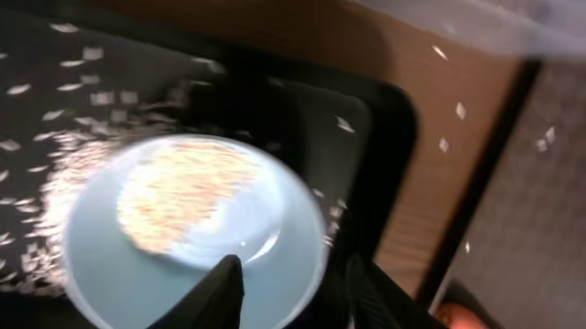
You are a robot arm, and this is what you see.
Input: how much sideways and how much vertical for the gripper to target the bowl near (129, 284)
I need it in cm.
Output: left 9.2 centimetres and down 6.2 centimetres
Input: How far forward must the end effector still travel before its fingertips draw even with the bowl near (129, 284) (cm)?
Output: 4.8 centimetres
